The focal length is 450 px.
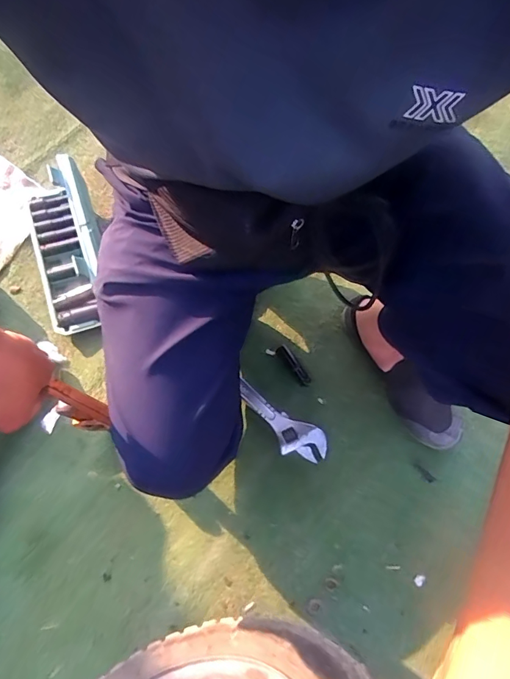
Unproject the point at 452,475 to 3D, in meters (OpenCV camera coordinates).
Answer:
(0.317, 0.219, 0.722)

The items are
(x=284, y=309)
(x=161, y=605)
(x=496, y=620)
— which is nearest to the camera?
(x=496, y=620)

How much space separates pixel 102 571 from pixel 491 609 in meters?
0.62

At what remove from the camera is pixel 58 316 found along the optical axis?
79.0cm

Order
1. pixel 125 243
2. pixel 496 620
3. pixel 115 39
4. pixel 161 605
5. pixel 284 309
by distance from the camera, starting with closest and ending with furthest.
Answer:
pixel 115 39 < pixel 496 620 < pixel 125 243 < pixel 161 605 < pixel 284 309

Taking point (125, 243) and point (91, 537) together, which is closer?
point (125, 243)

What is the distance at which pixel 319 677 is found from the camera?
42.2cm

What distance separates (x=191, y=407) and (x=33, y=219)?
21.36 inches

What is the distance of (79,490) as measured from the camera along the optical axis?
733mm

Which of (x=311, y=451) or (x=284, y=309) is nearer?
(x=311, y=451)

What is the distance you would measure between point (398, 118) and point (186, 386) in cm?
36.5

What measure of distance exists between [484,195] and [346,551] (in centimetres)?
56.0

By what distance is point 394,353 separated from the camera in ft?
2.29

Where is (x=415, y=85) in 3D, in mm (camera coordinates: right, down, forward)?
(82, -129, 228)

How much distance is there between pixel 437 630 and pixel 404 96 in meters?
0.73

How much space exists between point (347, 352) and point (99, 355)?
0.44 metres

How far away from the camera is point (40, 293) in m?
0.84

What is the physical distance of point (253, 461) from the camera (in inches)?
28.93

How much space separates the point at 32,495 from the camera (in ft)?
2.43

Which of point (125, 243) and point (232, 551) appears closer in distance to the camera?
point (125, 243)

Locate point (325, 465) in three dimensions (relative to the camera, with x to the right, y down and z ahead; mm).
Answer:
(115, 205, 732)

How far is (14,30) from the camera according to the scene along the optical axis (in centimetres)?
24.2

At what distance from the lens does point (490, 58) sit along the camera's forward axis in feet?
0.69
